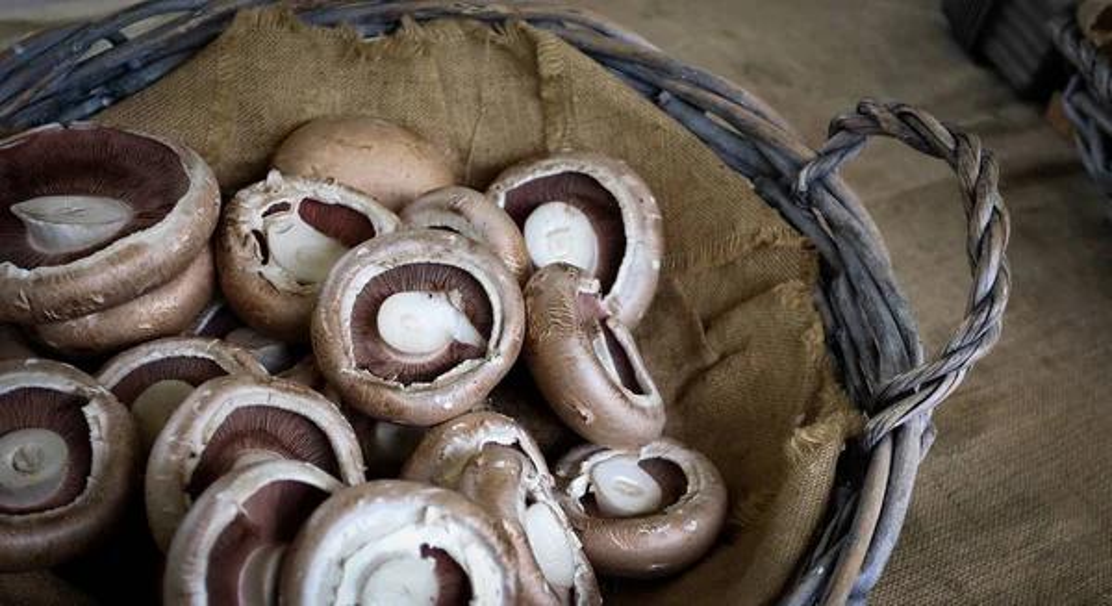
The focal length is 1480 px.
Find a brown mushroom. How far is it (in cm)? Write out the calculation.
Location: (241, 441)
Opposite edges: (147, 471), (338, 410)
Apparent size = √((338 − 147)² + (471 − 410)²) = 201 px
Physical size ≈ 6.5 cm
Distance from the camera = focal length × physical size / apparent size = 1480 × 6.5 / 201 = 47.9 cm
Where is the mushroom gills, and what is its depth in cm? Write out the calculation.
Location: (419, 321)
Opposite edges: (353, 341), (490, 303)
Apparent size = √((490 − 353)² + (341 − 303)²) = 142 px
Physical size ≈ 5.1 cm
Distance from the camera = focal length × physical size / apparent size = 1480 × 5.1 / 142 = 53.2 cm
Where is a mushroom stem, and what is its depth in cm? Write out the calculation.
Location: (71, 221)
Opposite edges: (15, 215), (130, 219)
Apparent size = √((130 − 15)² + (219 − 215)²) = 115 px
Physical size ≈ 3.9 cm
Distance from the camera = focal length × physical size / apparent size = 1480 × 3.9 / 115 = 50.2 cm
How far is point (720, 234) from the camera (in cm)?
59.7
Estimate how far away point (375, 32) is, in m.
0.631
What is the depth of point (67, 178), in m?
0.526
